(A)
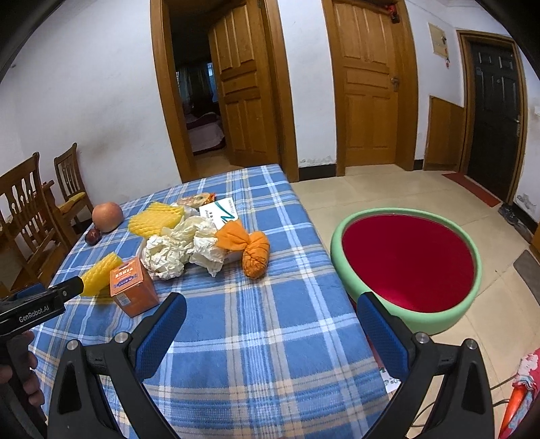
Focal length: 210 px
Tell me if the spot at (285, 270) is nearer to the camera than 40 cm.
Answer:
Yes.
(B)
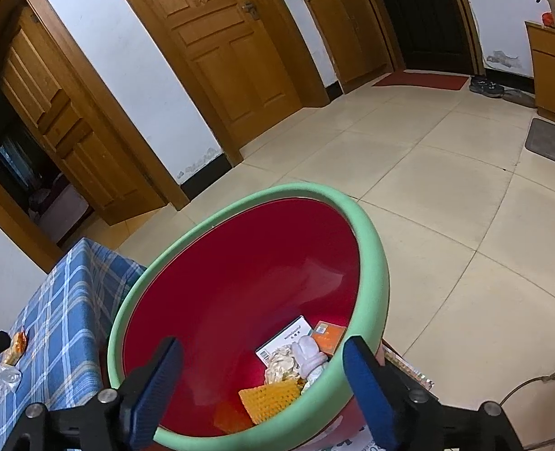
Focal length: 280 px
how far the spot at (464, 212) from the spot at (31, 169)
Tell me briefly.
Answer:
Around 435.6 cm.
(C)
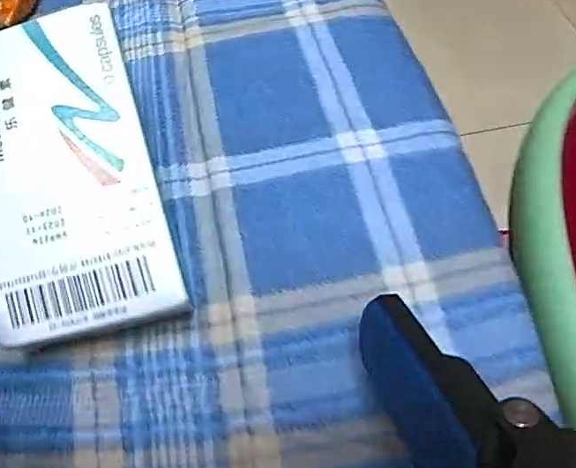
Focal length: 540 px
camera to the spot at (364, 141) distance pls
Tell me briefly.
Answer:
About 16.6 cm.
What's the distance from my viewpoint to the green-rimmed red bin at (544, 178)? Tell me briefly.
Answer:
Roughly 17.5 cm.
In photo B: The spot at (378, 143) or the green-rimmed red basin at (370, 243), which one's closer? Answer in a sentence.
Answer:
The green-rimmed red basin at (370, 243) is nearer.
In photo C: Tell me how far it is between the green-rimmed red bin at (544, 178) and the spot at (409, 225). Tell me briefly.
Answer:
Roughly 6.3 cm in a straight line.
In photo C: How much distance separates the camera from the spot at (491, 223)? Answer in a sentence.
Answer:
It's about 15.2 cm away.
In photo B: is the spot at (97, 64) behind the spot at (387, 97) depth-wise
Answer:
No.
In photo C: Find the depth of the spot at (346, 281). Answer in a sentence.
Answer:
The camera is 14.3 cm from the spot at (346, 281).
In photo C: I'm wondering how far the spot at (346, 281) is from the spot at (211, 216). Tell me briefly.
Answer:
Somewhere around 4.3 cm.
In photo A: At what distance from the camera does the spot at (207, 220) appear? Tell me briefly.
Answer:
Approximately 22.6 cm.
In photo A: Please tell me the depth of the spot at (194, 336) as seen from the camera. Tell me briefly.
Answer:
Estimated at 17.2 cm.
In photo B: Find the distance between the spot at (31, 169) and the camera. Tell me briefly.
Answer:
260.8 cm from the camera.
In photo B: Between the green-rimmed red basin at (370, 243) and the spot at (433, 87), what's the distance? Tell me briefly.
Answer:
approx 218.5 cm
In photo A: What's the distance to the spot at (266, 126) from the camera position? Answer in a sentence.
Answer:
That's 169.7 cm.
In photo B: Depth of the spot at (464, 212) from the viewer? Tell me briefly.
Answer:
Approximately 80.2 cm.
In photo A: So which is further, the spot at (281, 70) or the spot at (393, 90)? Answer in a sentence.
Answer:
My answer is the spot at (393, 90).
